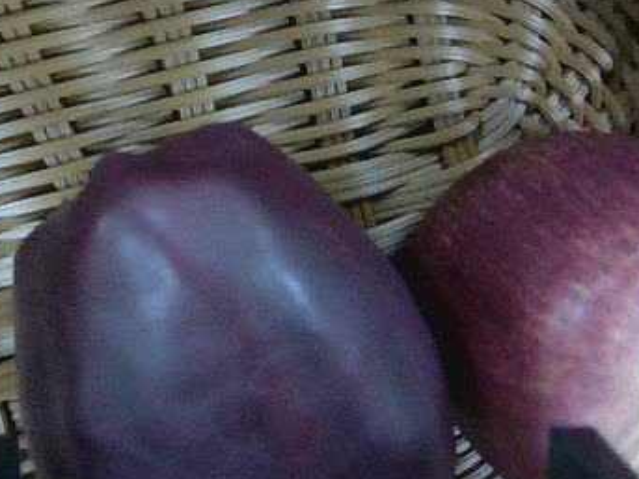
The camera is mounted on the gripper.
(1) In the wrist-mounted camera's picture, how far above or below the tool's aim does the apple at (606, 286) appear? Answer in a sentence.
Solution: Measured in the wrist cam image, the apple at (606, 286)'s vertical distance from the end effector's aim line is 1.3 inches up.
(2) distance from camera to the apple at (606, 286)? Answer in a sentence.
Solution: The range from the camera to the apple at (606, 286) is 6.0 inches.
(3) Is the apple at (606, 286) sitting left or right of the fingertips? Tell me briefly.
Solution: The apple at (606, 286) lies to the gripper's right.
